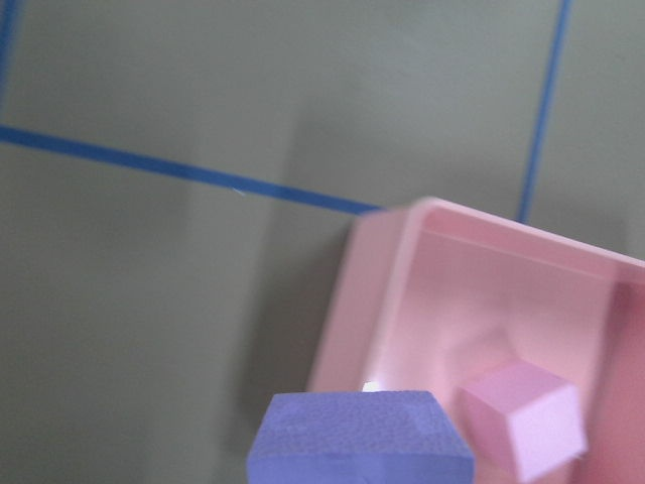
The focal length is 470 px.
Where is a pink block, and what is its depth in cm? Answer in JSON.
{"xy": [520, 408], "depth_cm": 35.2}
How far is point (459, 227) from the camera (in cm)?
33.2
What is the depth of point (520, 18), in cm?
38.8
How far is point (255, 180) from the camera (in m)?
0.331
